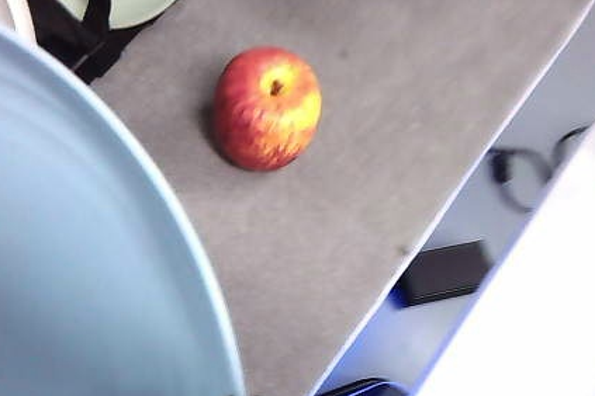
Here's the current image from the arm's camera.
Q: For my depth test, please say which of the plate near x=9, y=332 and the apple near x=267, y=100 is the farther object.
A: the apple
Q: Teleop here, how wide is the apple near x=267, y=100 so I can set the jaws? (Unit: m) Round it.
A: 0.07 metres
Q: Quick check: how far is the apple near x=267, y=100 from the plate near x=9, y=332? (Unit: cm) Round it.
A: 27 centimetres
